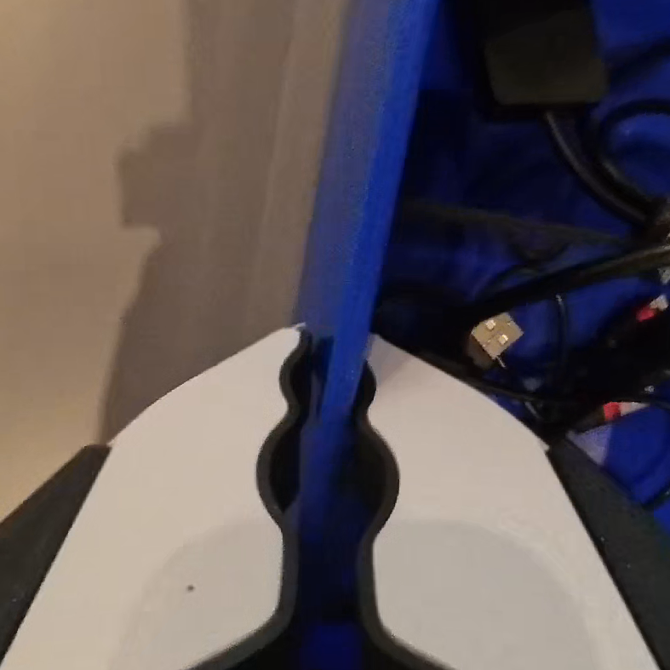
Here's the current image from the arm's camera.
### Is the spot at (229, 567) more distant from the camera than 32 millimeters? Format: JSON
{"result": true}

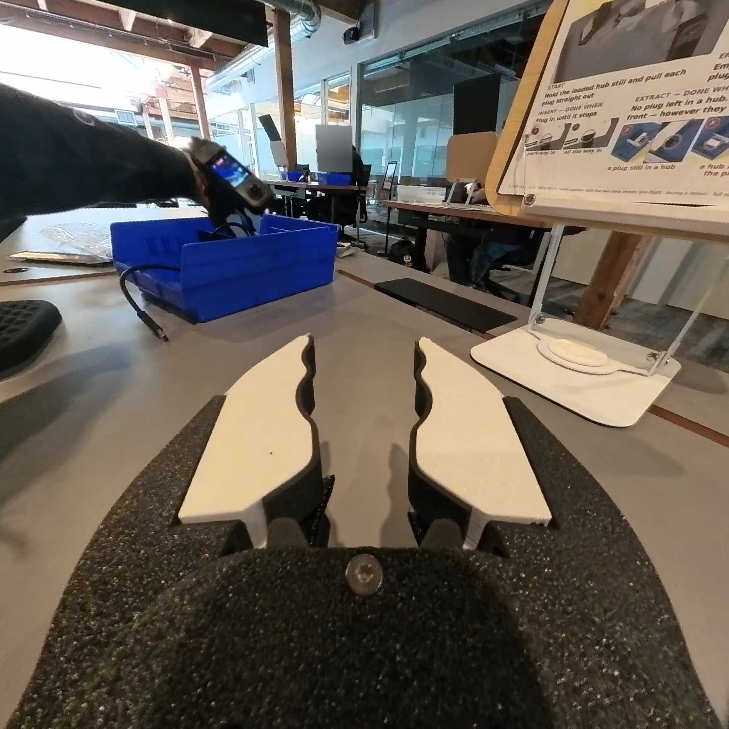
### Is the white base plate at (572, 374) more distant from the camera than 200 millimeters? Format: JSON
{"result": true}

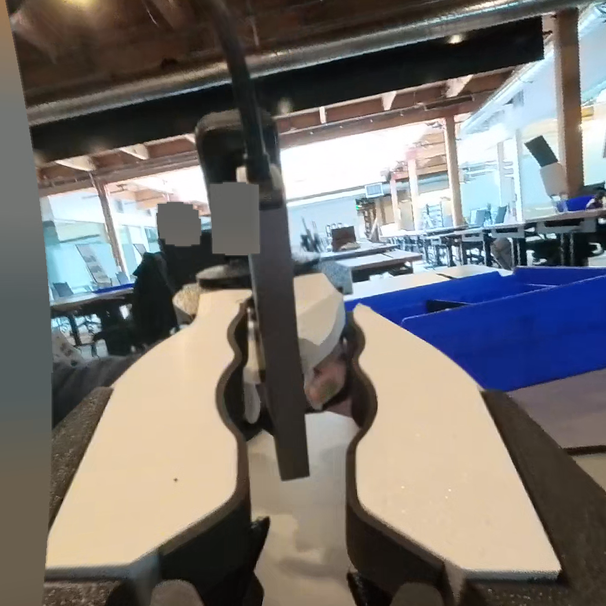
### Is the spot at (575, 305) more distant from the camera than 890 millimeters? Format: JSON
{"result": false}

